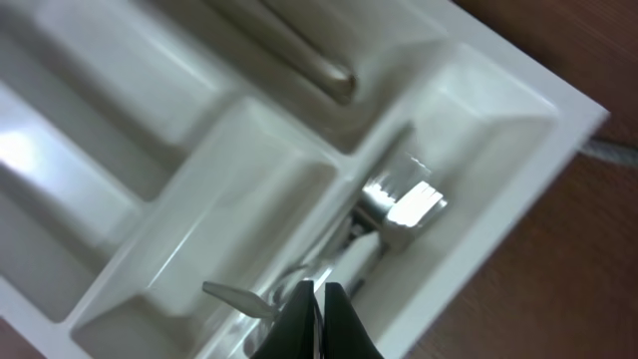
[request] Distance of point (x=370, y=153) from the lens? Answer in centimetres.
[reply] 19.9 centimetres
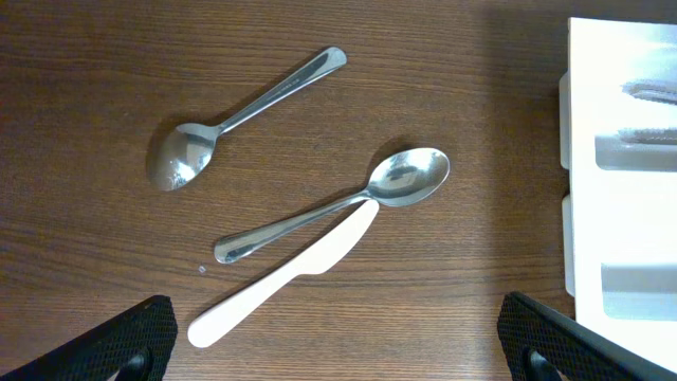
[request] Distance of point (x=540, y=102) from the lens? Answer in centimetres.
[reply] 29.4 centimetres
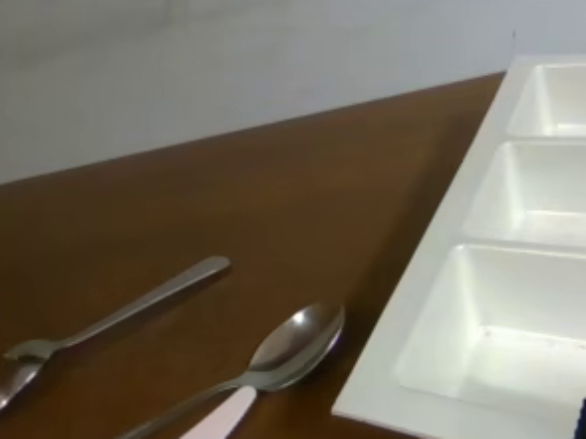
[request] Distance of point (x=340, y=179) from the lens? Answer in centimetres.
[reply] 49.9 centimetres
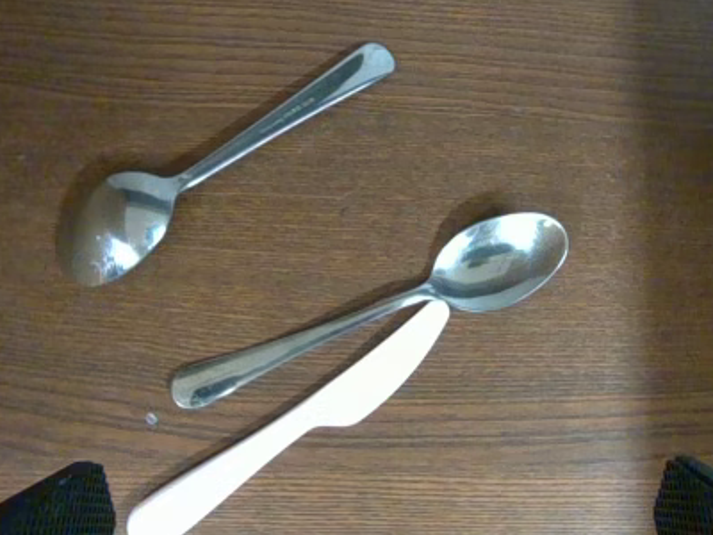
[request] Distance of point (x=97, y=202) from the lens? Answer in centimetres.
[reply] 28.0 centimetres
